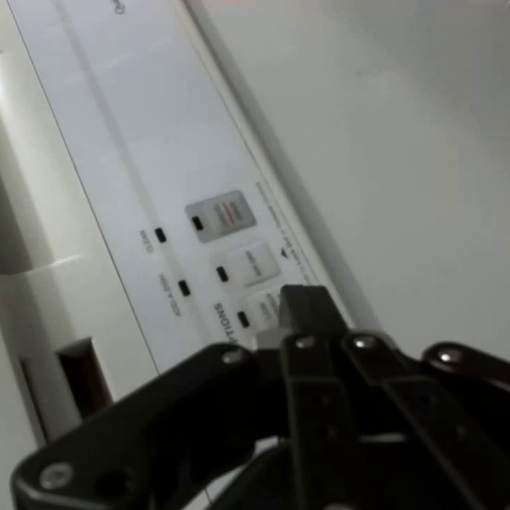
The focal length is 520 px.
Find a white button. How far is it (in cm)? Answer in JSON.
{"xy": [253, 263], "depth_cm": 19.4}
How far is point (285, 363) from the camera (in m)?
0.118
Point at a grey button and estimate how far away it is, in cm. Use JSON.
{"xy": [220, 215], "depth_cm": 19.9}
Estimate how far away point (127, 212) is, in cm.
19.2
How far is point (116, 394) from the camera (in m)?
0.166
